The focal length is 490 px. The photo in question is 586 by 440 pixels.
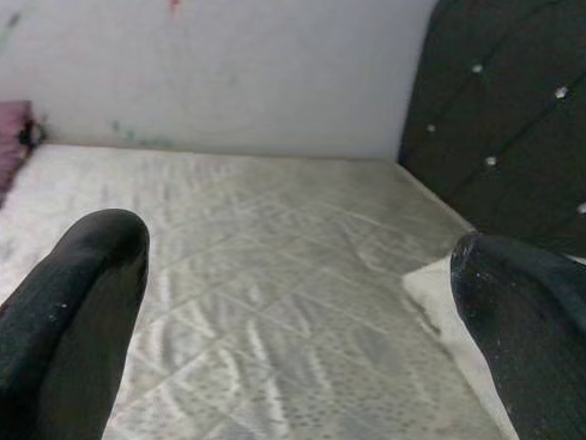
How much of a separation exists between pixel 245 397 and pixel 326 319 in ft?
0.73

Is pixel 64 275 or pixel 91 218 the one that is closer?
pixel 64 275

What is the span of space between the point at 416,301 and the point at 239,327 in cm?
33.8

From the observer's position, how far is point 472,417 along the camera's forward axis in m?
0.67

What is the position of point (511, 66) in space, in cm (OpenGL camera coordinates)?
(47.8, 33.8, -108.7)

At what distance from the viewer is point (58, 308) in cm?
6.6

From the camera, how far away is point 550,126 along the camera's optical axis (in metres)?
0.99

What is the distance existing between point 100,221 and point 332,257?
915 mm

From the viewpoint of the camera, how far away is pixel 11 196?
1.01 m

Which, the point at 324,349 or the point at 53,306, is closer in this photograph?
the point at 53,306

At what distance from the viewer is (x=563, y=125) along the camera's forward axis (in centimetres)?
95.7

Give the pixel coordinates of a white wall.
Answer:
(197, 23)

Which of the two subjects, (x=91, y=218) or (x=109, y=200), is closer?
(x=91, y=218)

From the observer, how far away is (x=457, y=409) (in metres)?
0.68

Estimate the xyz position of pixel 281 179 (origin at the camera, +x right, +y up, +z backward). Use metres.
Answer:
(-0.035, 0.110, -1.321)

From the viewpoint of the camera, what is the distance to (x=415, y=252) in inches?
41.84

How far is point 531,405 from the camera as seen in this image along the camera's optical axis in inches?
3.09

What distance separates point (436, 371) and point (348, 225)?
451 millimetres
